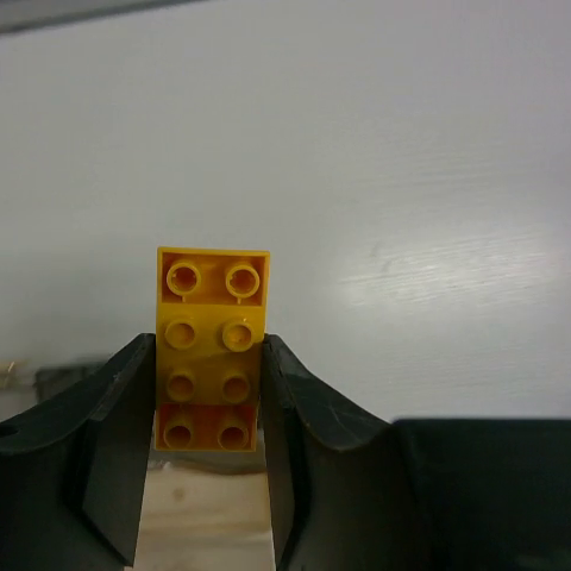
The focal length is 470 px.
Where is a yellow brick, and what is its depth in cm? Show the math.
Position in the image: (211, 333)
Edge pixels: (209, 451), (213, 250)
Size in the image = √((213 − 209)² + (451 − 250)²) = 201 px
Real size ≈ 6.0 cm
Depth = focal length × real size / size in the image = 470 × 6.0 / 201 = 14.0 cm
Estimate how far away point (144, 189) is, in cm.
37.6
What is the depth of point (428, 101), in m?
0.36
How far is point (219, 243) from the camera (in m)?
0.37
